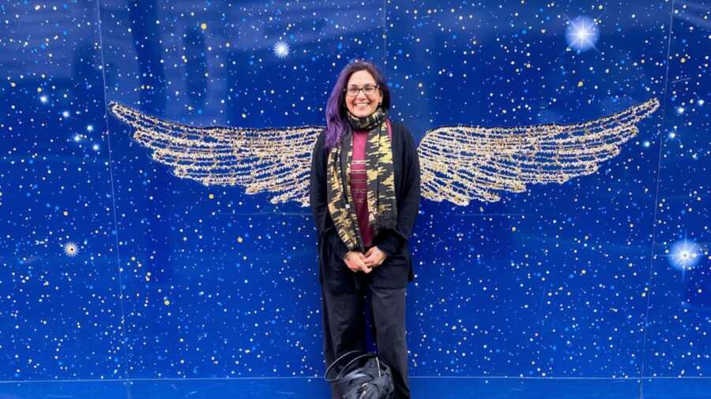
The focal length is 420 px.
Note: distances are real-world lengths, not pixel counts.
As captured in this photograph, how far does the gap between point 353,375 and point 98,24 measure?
6.73 feet

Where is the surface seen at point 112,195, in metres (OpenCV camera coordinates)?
(-1.25, -0.02, 2.15)

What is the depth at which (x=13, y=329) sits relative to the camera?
2.28 m

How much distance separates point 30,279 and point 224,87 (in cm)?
148

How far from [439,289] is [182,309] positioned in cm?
138

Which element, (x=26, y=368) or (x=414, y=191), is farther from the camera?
(x=26, y=368)

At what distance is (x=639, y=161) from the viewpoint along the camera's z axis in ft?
6.86

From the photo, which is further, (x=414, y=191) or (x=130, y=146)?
(x=130, y=146)

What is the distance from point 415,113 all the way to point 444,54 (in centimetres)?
31

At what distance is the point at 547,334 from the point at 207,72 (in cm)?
222

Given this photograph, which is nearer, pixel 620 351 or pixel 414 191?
pixel 414 191

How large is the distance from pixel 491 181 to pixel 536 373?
43.0 inches

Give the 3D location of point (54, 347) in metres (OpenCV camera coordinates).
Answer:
(-1.65, 0.81, 2.29)

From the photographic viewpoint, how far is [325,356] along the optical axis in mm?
2090

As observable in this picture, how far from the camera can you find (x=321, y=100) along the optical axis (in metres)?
2.05

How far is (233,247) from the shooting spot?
2184mm

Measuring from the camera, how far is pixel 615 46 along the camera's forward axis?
2.00 meters

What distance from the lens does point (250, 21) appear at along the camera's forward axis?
6.59 ft

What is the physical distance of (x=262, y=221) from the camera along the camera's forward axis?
2.16m

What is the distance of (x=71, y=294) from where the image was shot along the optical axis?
224 centimetres

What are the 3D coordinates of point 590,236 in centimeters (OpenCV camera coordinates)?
(121, 19, 214)
